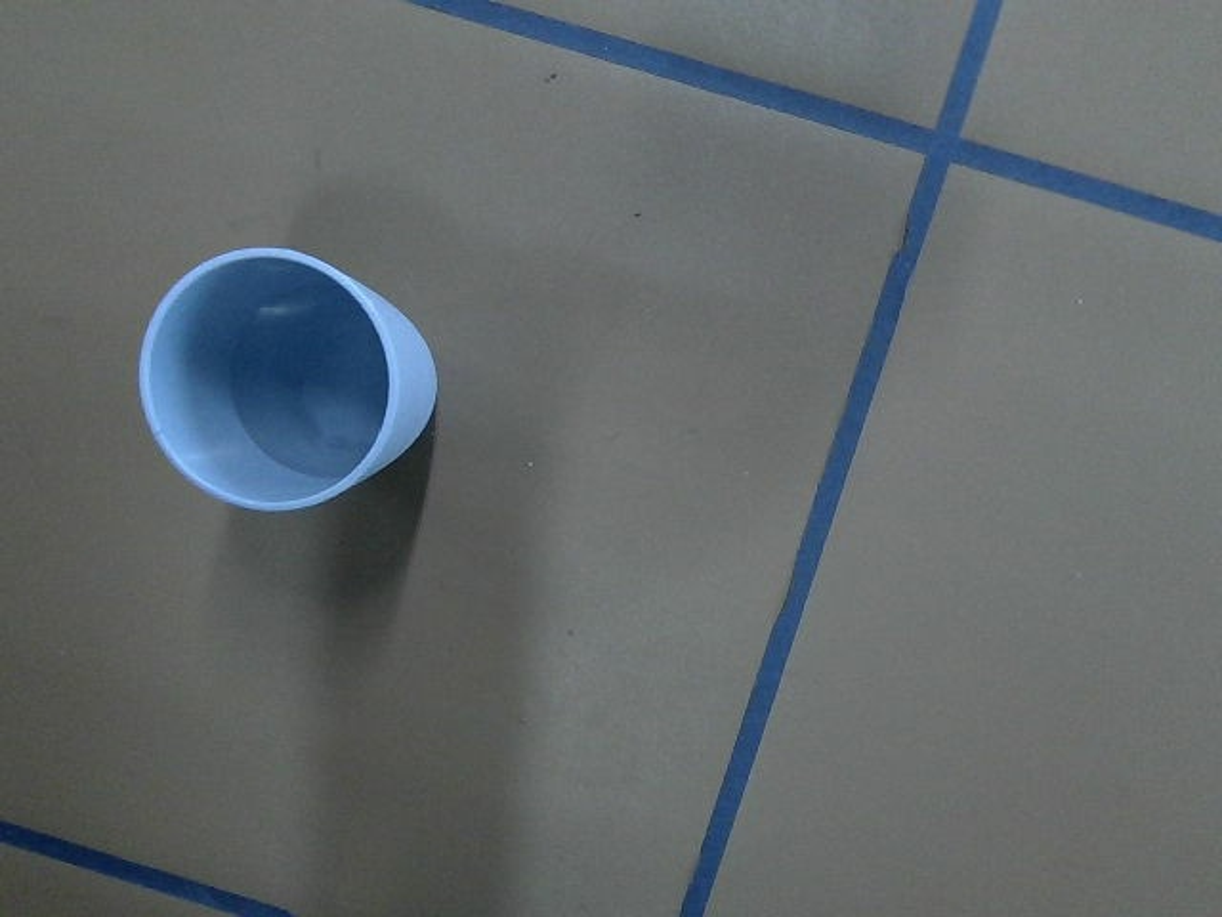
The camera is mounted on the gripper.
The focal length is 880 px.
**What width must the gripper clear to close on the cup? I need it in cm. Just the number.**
8.1

